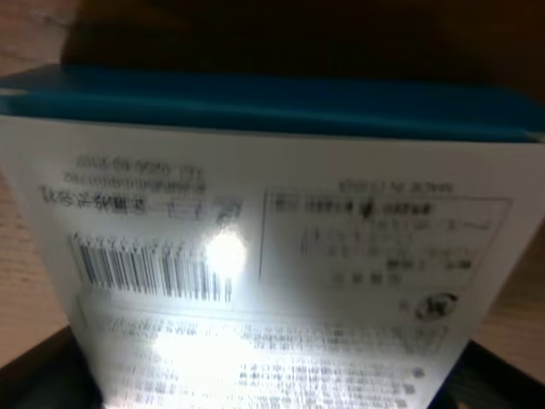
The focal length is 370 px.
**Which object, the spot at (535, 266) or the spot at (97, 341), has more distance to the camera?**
The spot at (535, 266).

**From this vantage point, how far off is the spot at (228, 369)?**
6.7 centimetres.

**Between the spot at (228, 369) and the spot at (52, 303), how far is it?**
6.4 centimetres.

